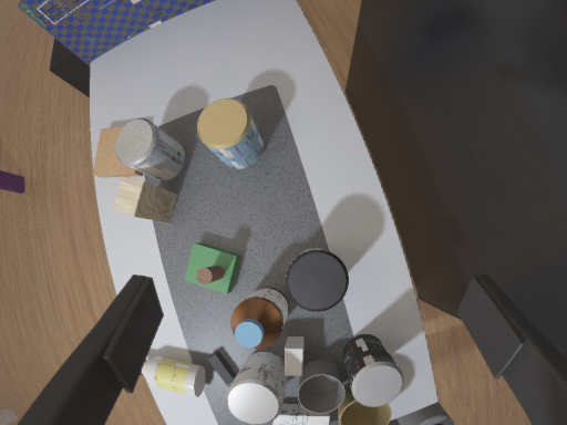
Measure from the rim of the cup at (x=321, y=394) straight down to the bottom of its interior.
5.7 centimetres

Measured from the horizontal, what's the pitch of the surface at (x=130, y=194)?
0 deg

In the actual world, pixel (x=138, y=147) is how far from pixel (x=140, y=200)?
7.6 centimetres

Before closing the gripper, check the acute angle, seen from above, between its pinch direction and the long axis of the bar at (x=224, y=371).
55 deg

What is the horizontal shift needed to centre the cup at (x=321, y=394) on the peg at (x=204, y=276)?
23.2 centimetres

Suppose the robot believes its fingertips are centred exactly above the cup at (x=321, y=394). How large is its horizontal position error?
19.8 centimetres

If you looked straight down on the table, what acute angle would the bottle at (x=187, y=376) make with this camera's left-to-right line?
3 deg

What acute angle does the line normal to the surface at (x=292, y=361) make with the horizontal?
90 deg

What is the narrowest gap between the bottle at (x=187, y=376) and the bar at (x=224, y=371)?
1.7 centimetres

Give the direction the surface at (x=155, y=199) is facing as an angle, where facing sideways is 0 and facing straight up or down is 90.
0 deg

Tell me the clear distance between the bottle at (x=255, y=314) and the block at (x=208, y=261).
3.0 centimetres

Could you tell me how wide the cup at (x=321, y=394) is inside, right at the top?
6.5 centimetres

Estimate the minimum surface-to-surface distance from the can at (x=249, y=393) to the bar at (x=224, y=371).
1.0 centimetres

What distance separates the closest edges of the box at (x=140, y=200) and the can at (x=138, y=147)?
1.6 centimetres

